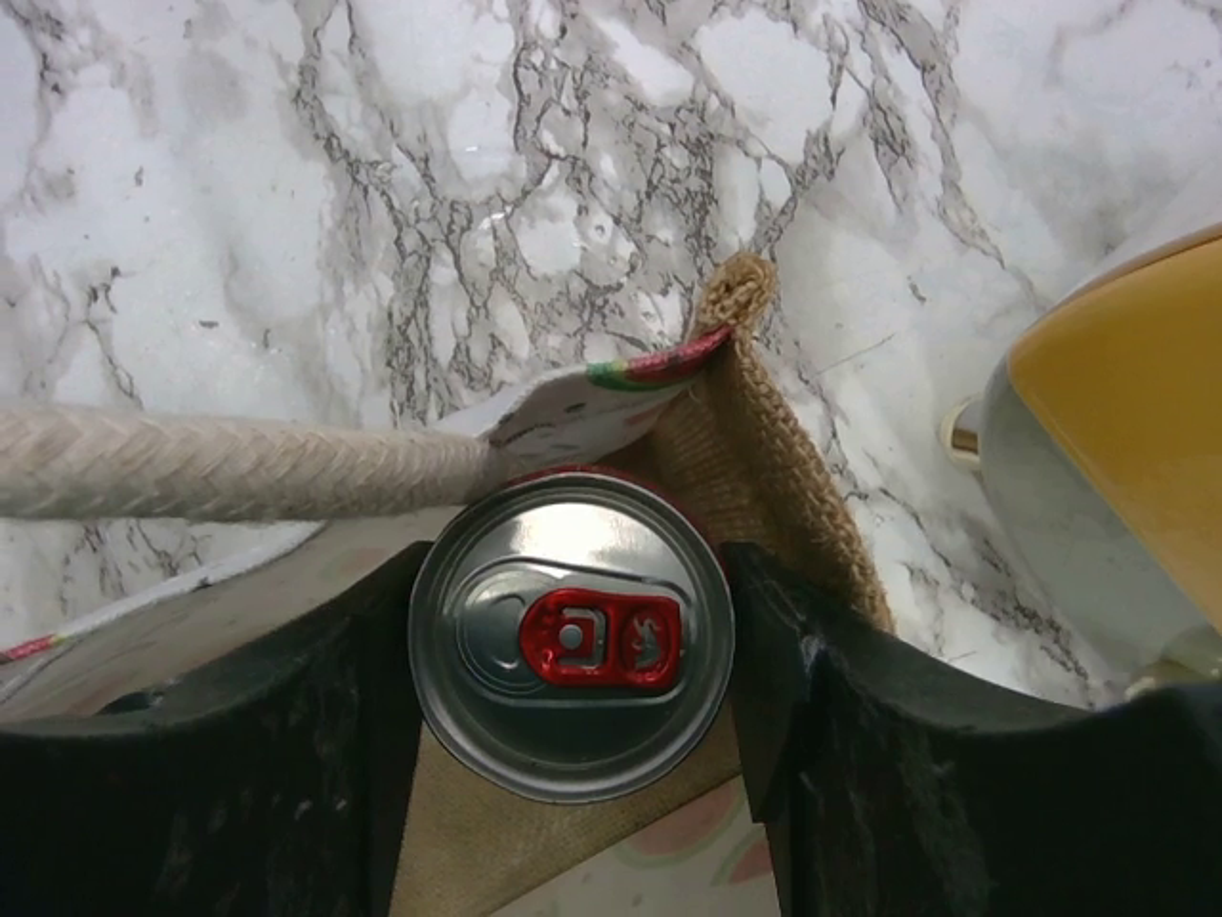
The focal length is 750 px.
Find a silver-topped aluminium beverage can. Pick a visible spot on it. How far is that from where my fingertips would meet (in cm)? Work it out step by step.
Where the fingertips would meet: at (580, 554), depth ≈ 14.9 cm
Silver-topped aluminium beverage can: at (569, 621), depth ≈ 11.4 cm
Forward = object depth - fingertip depth = 11.4 - 14.9 = -3.5 cm
Right of the fingertips ≈ 0.0 cm
Down from the fingertips ≈ 0.6 cm
Straight-line distance = √(forward² + right² + down²) = √((-3.5)² + 0.0² + 0.6²) = 3.6 cm
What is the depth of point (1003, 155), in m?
0.268
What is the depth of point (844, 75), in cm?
26.6
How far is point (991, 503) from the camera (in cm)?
23.1
